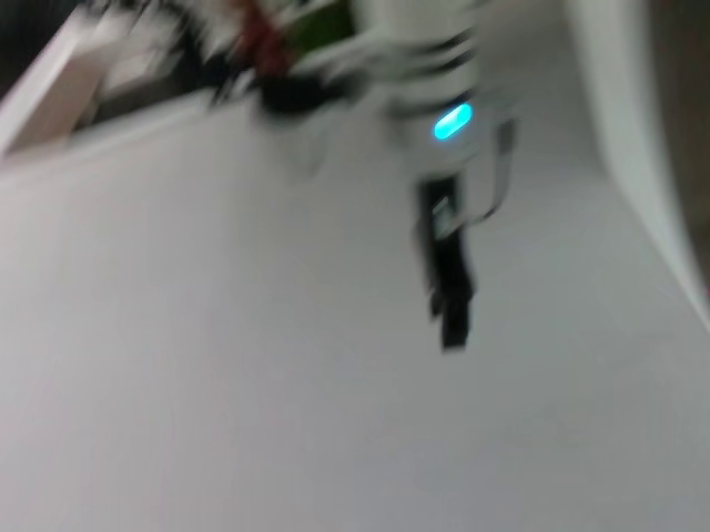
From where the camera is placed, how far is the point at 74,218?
101.5 cm

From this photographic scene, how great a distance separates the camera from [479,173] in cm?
80.0

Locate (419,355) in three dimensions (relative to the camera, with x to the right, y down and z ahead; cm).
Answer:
(7.1, 8.6, 66.8)

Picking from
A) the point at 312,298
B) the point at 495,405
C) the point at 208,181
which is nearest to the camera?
the point at 495,405

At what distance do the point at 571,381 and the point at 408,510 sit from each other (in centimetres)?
18.2

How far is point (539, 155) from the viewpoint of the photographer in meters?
0.789

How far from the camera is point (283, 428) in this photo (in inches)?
26.11

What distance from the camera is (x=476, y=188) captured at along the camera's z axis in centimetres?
78.6

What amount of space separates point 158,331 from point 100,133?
51.0 centimetres

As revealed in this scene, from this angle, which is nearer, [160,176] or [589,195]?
[589,195]

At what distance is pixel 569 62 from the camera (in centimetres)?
87.4

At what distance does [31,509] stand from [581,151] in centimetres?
70.4

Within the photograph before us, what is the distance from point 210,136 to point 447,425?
2.086 ft

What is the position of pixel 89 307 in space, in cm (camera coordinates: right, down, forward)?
(-33.1, 5.0, 87.2)

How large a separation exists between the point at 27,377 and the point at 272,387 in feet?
1.087

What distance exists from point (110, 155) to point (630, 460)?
89.7 centimetres

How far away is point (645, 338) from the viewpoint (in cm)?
60.7

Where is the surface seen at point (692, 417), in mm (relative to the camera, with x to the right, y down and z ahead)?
(276, 119, 546)

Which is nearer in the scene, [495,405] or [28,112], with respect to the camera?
[495,405]

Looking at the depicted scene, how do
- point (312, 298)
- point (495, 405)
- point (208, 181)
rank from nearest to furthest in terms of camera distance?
point (495, 405) < point (312, 298) < point (208, 181)

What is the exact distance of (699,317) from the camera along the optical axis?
608 mm

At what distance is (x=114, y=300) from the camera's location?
866mm
